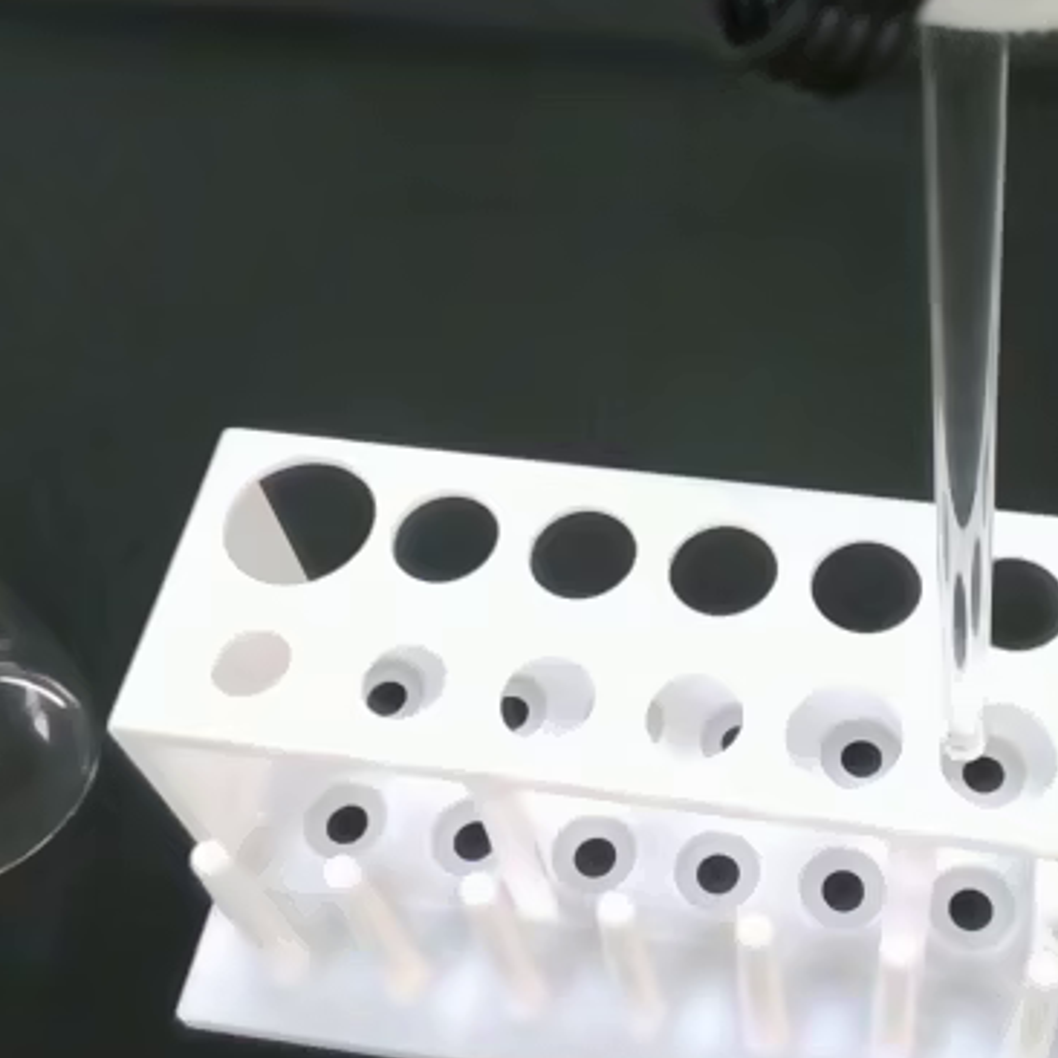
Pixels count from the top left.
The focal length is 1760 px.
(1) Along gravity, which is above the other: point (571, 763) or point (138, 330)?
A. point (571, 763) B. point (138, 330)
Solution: A
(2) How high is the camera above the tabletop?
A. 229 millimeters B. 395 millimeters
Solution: B
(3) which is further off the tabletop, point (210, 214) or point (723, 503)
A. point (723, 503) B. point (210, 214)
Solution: A
